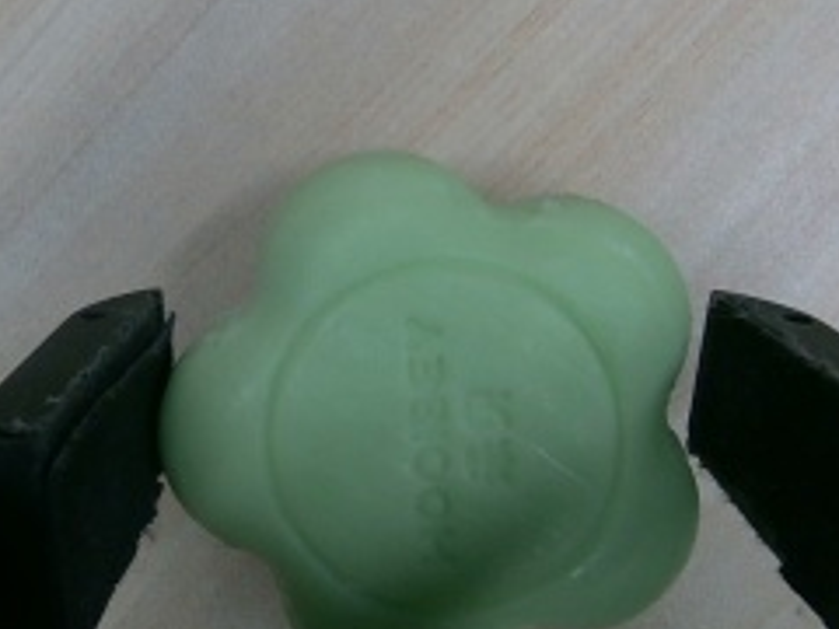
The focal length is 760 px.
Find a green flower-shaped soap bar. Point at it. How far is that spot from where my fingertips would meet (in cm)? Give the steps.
Where the fingertips would meet: pixel (432, 340), depth: about 11.4 cm
Green flower-shaped soap bar: pixel (421, 445), depth: about 8.3 cm
Ahead = object depth - fingertip depth = 8.3 - 11.4 = -3.1 cm
Right of the fingertips: about -0.4 cm
Down from the fingertips: about 0.9 cm
Total distance = sqrt(ahead^2 + right^2 + down^2) = sqrt((-3.1)^2 + (-0.4)^2 + 0.9^2) = 3.3 cm
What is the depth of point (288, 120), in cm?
11.7
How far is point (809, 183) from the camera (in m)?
0.11
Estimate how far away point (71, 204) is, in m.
0.12
